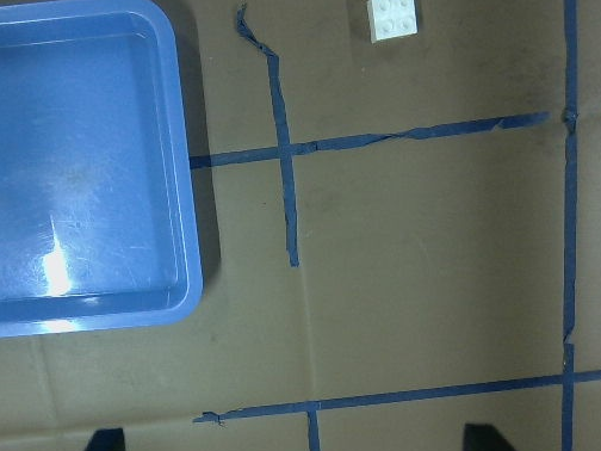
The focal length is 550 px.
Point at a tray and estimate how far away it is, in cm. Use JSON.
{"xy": [30, 209], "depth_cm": 48.1}
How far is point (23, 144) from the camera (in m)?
0.47
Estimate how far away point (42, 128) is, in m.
0.47
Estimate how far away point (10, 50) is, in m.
0.45
